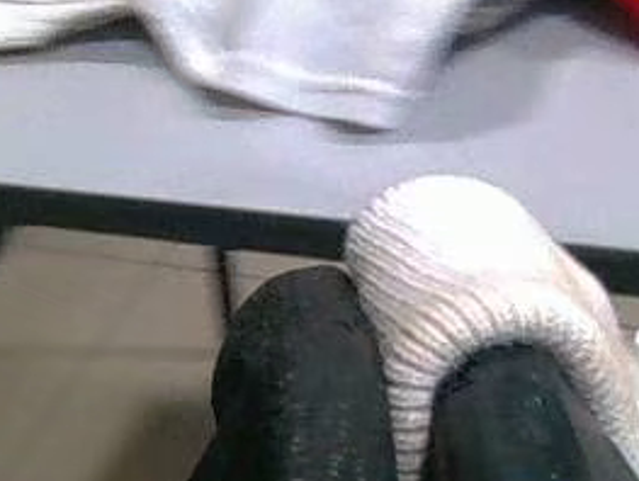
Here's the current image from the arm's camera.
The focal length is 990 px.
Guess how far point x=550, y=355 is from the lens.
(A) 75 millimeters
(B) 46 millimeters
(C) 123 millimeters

(A)

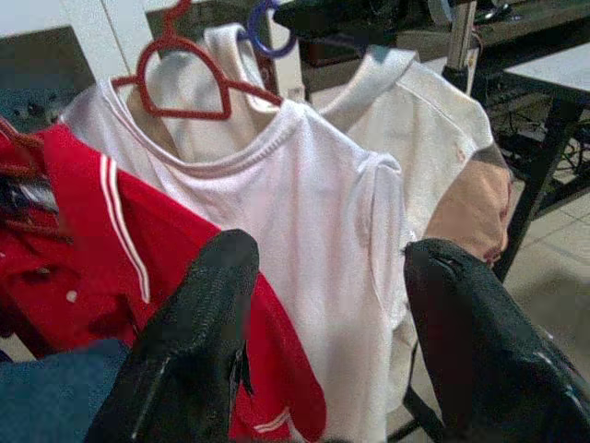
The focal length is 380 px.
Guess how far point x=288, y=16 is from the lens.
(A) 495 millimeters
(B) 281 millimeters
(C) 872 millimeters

(B)

